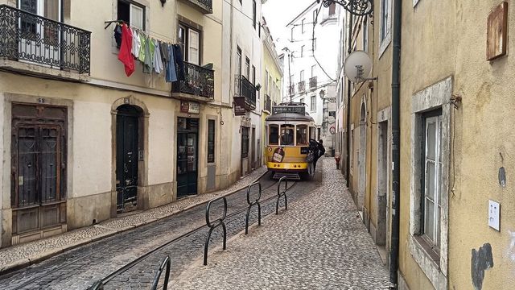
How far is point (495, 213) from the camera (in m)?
2.320
